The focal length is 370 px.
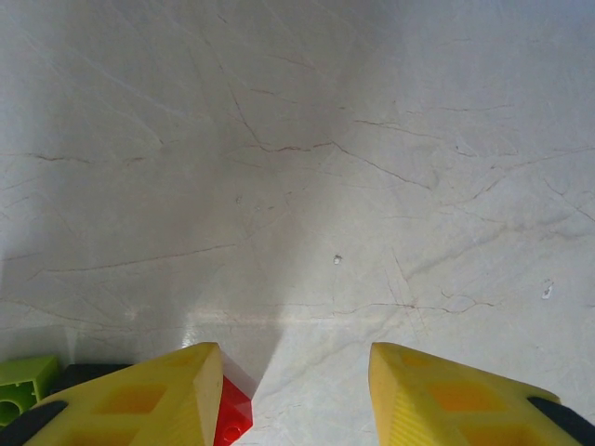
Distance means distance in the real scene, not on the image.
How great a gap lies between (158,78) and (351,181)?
0.10 metres

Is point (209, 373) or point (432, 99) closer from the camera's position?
point (209, 373)

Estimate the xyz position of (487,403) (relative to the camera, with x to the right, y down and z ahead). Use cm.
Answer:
(3.5, 3.3, 6.5)

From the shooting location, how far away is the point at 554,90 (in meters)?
0.20

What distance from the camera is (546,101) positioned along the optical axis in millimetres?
198

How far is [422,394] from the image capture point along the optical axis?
0.06 meters

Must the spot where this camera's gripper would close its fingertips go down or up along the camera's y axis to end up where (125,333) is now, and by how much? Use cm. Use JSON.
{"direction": "down", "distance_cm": 2.0}

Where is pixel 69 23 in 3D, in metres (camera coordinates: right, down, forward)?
(-0.095, -0.086, 0.155)

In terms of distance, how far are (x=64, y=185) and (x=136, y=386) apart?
131 mm

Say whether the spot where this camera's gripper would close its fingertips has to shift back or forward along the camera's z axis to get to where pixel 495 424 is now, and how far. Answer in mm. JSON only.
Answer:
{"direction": "back", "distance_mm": 35}

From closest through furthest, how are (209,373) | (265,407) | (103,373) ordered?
(209,373), (103,373), (265,407)

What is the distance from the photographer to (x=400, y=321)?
0.683 feet

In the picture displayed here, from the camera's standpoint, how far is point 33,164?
163 mm

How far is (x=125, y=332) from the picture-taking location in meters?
0.18

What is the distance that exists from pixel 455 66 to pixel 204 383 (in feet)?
0.62

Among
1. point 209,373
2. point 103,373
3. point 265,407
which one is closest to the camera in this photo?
point 209,373

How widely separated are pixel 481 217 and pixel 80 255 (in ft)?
0.69

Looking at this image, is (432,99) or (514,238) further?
(514,238)

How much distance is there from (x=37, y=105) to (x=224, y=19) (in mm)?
91

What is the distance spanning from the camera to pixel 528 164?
203 millimetres

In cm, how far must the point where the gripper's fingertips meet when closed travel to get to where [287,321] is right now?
10.5

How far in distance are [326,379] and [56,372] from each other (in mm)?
139

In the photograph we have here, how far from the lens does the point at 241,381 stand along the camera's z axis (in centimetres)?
19.9

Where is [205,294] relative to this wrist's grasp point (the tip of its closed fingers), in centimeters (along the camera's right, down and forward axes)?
(-4.5, 0.1, 9.4)

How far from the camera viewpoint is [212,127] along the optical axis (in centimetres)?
17.2

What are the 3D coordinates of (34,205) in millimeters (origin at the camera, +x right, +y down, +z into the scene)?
(-118, -8, 166)

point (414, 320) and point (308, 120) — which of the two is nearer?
point (308, 120)
